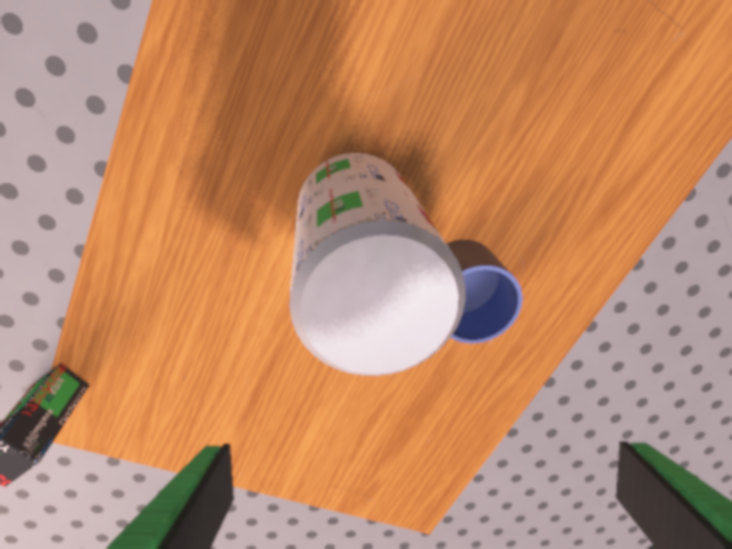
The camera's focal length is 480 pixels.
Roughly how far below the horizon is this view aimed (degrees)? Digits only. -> 64
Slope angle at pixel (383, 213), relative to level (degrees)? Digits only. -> 89
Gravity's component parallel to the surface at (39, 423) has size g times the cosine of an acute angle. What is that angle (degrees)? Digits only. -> 0
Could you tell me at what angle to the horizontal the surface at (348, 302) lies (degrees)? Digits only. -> 0
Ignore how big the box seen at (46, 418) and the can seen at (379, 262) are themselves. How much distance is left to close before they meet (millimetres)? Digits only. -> 180
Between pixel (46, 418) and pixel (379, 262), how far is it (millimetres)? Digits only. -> 237
